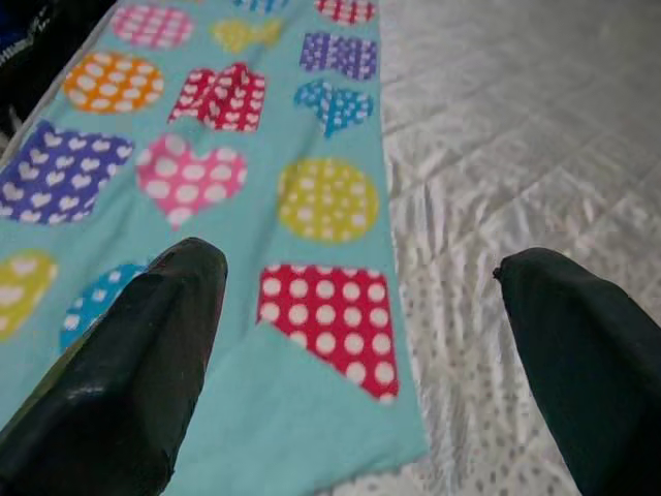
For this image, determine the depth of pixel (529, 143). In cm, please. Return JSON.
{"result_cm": 46.6}
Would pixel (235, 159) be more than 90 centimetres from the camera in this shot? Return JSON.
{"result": false}
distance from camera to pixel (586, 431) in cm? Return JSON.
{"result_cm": 7.1}
